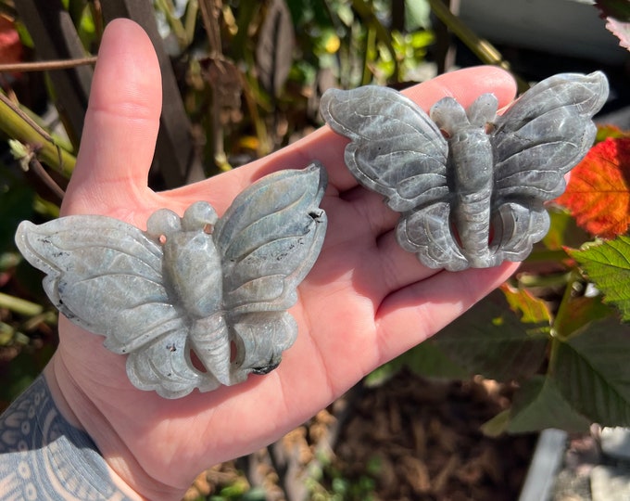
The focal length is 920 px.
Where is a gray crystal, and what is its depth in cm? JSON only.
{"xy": [188, 281], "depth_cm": 28.0}
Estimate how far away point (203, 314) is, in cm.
28.5
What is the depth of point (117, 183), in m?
0.292
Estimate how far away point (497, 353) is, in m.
0.325
